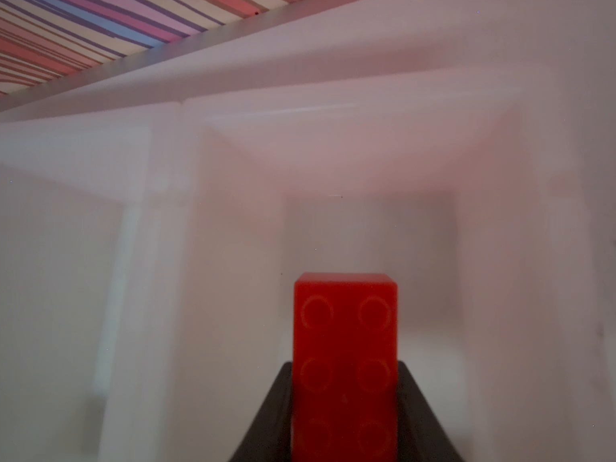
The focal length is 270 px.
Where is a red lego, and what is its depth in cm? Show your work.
Pixel: (343, 361)
Opposite edges: (292, 369), (397, 369)
Span in pixels = 397 - 292 = 105 px
True span ≈ 2.8 cm
Depth = focal length × true span / span in pixels = 270 × 2.8 / 105 = 7.2 cm
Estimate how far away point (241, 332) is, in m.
0.120
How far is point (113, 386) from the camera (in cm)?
8.1
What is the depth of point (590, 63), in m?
0.151
